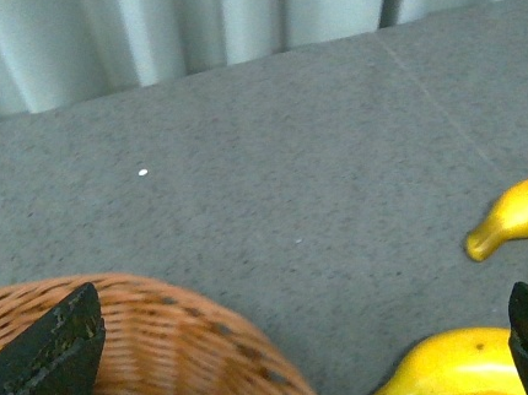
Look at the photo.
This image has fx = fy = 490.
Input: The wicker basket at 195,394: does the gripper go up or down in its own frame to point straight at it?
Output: down
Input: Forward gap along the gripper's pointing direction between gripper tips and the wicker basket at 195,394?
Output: 73 millimetres
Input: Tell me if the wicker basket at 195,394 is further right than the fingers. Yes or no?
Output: no
